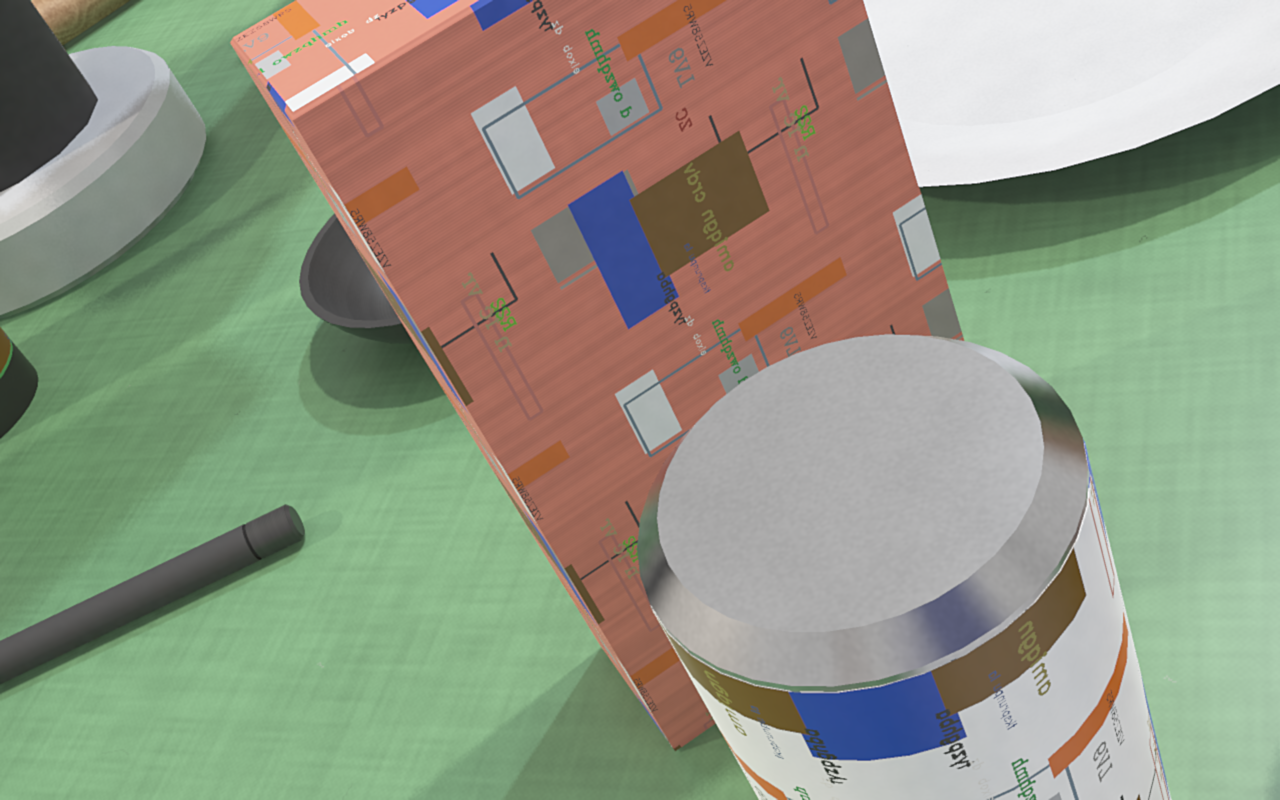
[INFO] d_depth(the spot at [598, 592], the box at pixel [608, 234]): 38 millimetres
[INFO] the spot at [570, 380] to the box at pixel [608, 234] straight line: 27 millimetres
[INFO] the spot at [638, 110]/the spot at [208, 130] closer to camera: the spot at [638, 110]
